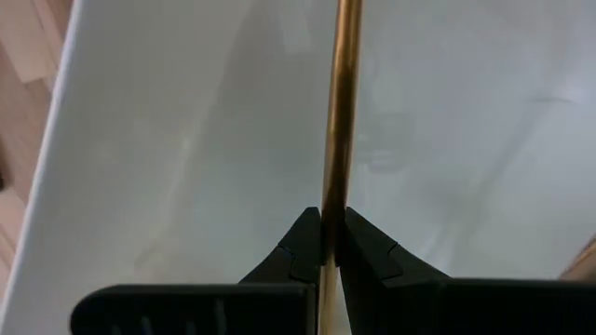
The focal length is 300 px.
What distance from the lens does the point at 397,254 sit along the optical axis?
0.070 meters

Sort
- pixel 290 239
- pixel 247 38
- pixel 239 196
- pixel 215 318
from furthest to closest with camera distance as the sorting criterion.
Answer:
1. pixel 239 196
2. pixel 247 38
3. pixel 290 239
4. pixel 215 318

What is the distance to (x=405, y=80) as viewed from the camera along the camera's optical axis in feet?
0.429

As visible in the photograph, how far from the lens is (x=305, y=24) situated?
124 mm

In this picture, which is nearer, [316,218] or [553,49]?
[316,218]

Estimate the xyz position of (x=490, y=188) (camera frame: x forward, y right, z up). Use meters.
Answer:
(0.145, 0.092, -0.009)

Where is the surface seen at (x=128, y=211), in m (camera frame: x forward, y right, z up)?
(0.149, -0.085, -0.021)

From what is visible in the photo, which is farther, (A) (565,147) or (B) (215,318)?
(A) (565,147)

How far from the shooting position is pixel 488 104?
0.134m

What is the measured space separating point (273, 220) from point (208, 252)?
3.9 cm

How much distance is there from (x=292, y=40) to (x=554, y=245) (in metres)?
0.166

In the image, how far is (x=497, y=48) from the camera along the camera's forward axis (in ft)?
0.416

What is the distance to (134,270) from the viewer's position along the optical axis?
0.158m

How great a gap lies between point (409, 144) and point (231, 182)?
8.5 centimetres

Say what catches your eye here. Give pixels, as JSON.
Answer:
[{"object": "slim gold handle", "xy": [340, 111]}]

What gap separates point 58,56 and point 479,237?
21.4cm

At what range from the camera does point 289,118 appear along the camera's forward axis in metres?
0.135

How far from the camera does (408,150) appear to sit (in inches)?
5.49
